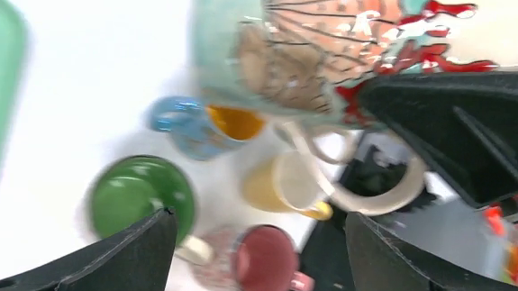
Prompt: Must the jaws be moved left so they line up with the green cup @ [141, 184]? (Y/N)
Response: Y.

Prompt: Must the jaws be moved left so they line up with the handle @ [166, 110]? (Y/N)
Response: Y.

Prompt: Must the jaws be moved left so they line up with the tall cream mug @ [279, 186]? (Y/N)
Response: N.

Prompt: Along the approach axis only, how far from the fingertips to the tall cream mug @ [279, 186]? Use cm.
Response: Something like 20.3cm.

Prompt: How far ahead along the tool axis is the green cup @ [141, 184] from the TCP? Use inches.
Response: The green cup @ [141, 184]: 6.9in.

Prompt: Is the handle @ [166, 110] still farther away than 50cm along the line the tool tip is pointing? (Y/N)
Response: N.

